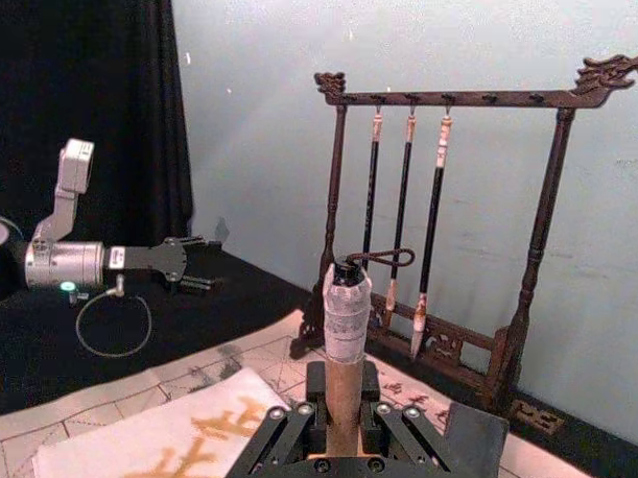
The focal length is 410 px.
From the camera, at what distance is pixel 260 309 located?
0.70 meters

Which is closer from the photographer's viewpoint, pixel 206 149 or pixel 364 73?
pixel 364 73

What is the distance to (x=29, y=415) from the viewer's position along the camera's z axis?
428mm

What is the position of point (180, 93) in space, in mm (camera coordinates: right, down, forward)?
(-352, -369, 1043)

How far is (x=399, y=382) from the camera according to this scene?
1.671ft

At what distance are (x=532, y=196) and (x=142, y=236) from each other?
94.6 cm

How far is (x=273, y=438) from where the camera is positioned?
0.12 m

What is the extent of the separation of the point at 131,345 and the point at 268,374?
0.671 ft

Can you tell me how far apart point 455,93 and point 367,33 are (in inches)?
11.01

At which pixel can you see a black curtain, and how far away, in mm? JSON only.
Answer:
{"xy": [85, 108], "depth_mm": 952}

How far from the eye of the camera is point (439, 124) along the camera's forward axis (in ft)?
1.79

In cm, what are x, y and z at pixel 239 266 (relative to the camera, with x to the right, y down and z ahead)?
(-17.6, 6.2, 91.5)

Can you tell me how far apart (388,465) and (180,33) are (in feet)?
3.73

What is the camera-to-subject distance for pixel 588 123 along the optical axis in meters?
0.42

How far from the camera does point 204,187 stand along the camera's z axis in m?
1.04

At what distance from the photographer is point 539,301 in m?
0.48

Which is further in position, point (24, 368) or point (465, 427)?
point (24, 368)

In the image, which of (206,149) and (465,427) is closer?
(465,427)
